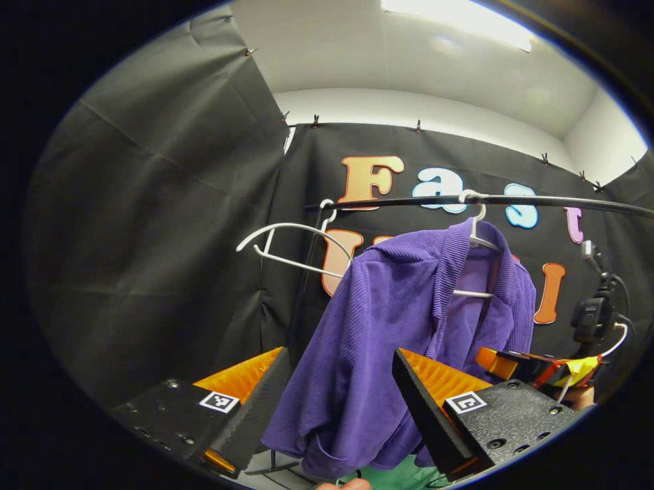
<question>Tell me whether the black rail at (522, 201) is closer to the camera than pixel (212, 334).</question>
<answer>Yep.</answer>
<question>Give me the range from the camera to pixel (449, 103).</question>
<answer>109.5cm.</answer>
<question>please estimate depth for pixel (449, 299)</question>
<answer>22.6cm.</answer>
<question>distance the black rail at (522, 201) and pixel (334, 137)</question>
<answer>86.4cm.</answer>
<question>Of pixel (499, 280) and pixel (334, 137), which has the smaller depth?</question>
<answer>Pixel (499, 280).</answer>
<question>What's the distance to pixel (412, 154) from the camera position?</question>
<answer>78.2cm.</answer>
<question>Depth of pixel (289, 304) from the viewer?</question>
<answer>80.6cm.</answer>
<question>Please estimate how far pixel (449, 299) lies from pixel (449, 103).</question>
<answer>171.8cm.</answer>
